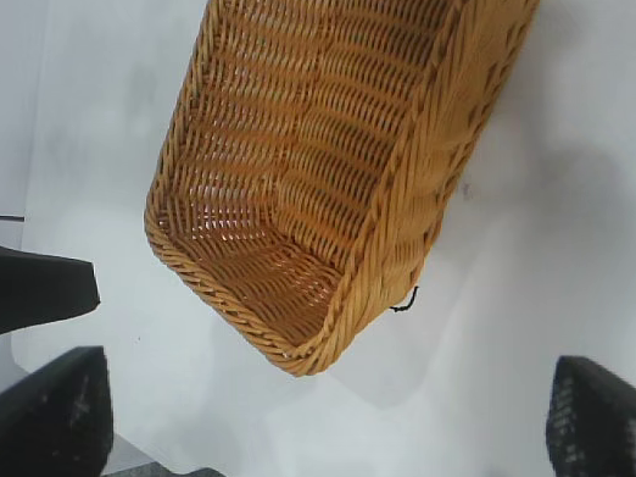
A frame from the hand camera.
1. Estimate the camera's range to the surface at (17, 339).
around 0.758 m
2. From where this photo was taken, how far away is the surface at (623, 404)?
around 0.098 m
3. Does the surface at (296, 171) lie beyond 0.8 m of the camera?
no
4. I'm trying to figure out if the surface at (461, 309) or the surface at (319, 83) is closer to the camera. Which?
the surface at (461, 309)
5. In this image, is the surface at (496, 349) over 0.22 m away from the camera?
yes
